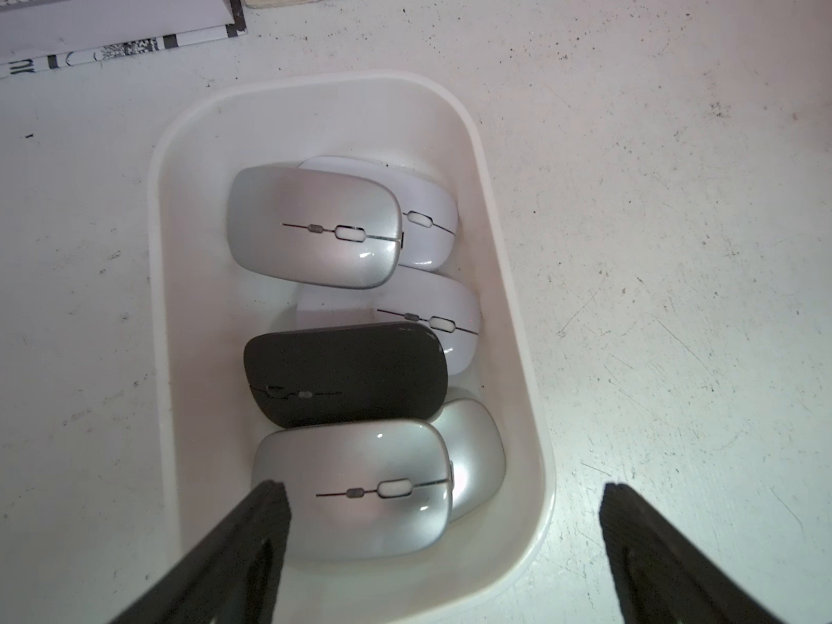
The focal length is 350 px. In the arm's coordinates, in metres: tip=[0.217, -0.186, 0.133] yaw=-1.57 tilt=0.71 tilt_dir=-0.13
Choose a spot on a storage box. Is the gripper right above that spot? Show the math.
Storage box: at (197, 335)
Spot straight below the gripper: (440, 458)
Error right in the image ~ -0.120 m
Error up in the image ~ 0.054 m
Image right, in the arm's axes = (cos(yaw), sin(yaw)) = (cos(-1.57), sin(-1.57)) = (0.001, -1.000)
Image up, in the arm's axes = (-sin(yaw), cos(yaw)) = (1.000, 0.001)
Move = error right * image right + error up * image up = -0.120 * (0.001, -1.000) + 0.054 * (1.000, 0.001) = (0.054, 0.120) m
Goal = tip + move = (0.217, -0.186) + (0.054, 0.120) = (0.271, -0.066) m
Distance to move = sqrt(0.054**2 + 0.120**2) = 0.132 m
Lined up (within 0.02 m)? 0.132 >= 0.02, so no
